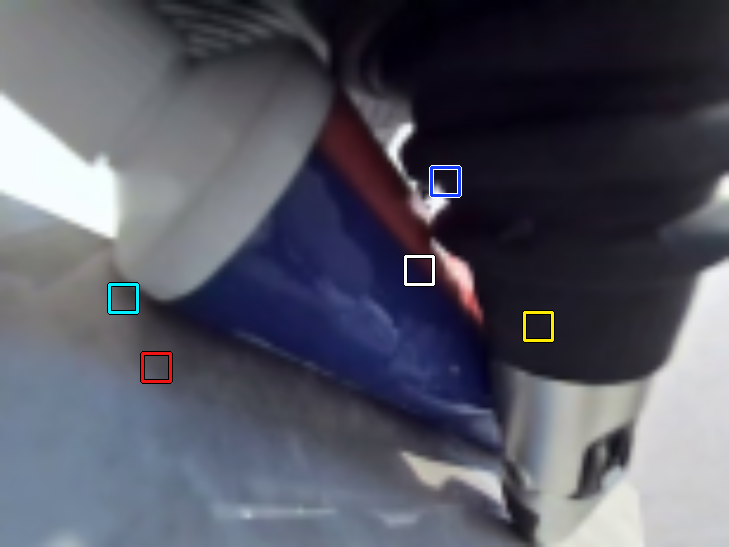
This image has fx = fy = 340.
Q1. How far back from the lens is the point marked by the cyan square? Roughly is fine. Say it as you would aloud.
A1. eight centimetres

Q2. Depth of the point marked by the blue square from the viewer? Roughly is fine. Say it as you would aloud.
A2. six centimetres

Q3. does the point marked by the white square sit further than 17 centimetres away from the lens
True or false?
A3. false

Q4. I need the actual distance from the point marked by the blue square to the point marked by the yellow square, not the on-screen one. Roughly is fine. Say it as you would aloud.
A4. three centimetres

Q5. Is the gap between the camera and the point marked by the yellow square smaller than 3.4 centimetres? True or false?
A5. false

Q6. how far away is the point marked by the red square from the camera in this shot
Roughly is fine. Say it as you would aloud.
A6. seven centimetres

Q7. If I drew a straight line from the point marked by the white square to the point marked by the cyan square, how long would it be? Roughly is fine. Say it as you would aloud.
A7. seven centimetres

